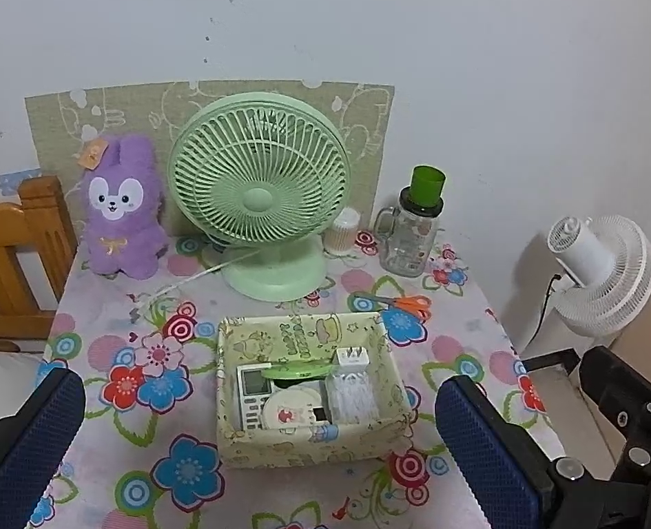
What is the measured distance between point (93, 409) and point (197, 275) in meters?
0.283

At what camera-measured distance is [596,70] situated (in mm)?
698

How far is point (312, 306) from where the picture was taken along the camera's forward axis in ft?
2.132

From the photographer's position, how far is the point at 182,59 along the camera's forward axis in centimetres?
54.1

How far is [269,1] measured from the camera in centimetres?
51.6

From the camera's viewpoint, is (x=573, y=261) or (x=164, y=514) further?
(x=573, y=261)

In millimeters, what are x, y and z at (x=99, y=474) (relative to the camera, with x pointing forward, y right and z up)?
(396, -251, -249)

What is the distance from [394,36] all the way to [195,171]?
1.272 feet

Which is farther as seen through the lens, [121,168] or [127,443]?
[121,168]

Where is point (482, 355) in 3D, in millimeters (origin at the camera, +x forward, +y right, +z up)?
(614, 246, -140)

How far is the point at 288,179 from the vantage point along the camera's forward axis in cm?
45.9

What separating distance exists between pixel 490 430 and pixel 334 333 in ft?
1.417

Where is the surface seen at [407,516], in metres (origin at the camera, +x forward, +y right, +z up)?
(0.420, 0.105, -0.287)

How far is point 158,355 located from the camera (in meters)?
0.540

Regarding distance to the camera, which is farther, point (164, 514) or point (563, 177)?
point (563, 177)

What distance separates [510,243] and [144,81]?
86.2cm

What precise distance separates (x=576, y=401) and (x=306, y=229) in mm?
1494

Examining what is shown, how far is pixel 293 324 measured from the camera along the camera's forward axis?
50.4cm

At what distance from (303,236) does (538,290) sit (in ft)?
2.872

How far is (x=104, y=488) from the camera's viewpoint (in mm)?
385

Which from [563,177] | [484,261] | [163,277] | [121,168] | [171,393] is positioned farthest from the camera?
[484,261]

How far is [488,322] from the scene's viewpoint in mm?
671

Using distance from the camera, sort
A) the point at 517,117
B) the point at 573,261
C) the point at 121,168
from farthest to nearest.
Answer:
1. the point at 573,261
2. the point at 517,117
3. the point at 121,168
